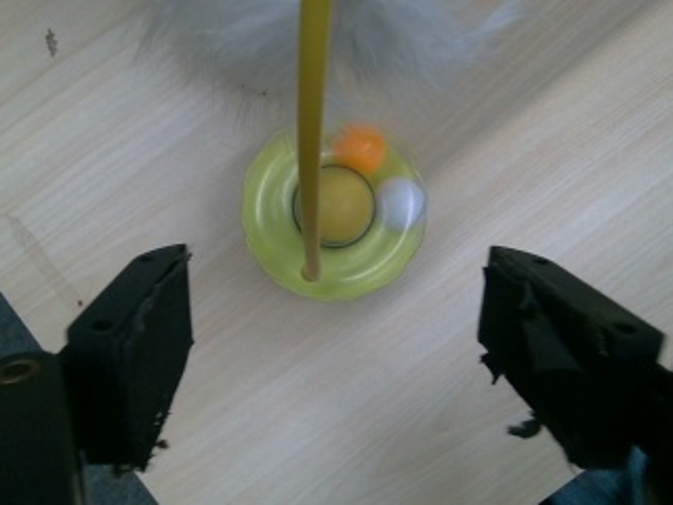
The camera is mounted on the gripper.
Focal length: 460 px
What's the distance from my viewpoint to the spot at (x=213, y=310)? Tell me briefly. Measured from the camera, the spot at (x=213, y=310) is 25.9 cm away.
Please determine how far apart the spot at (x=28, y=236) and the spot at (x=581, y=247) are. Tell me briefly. Straight-line distance, the spot at (x=28, y=236) to the spot at (x=581, y=247): 32.0 cm.
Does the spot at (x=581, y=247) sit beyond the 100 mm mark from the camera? yes
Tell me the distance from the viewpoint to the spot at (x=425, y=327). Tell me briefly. The distance from the camera to the spot at (x=425, y=327) is 26.8 cm.
